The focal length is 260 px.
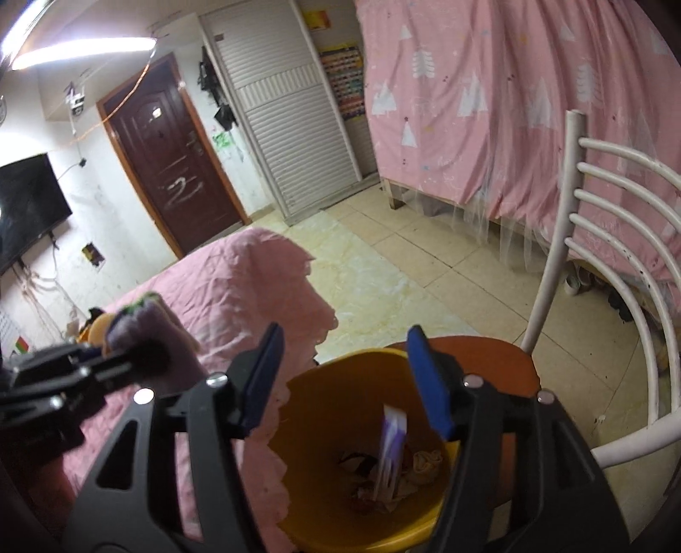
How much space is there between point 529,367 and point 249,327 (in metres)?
0.479

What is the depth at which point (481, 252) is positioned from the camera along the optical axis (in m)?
1.222

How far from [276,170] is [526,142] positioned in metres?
1.700

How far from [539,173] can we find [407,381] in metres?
0.986

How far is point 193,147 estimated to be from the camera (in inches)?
78.79

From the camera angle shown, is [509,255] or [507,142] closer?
[507,142]

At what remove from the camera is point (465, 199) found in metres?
1.122

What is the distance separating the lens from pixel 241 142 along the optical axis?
83.63 inches

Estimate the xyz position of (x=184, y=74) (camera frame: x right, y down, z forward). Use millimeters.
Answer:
(-1466, -1771, 1551)

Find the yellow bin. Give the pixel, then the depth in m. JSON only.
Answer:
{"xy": [362, 447], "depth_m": 0.358}

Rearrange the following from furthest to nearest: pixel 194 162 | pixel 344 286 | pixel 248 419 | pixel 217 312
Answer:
1. pixel 194 162
2. pixel 344 286
3. pixel 217 312
4. pixel 248 419

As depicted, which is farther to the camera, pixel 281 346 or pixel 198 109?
pixel 198 109

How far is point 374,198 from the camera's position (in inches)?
81.66

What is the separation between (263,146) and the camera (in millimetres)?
1752

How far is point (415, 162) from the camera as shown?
4.344 feet

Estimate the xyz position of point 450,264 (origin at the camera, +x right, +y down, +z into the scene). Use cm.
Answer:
(53.2, -1.6, 124.4)

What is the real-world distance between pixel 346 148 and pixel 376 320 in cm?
154.1

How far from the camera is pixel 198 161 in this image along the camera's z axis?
208.4 centimetres
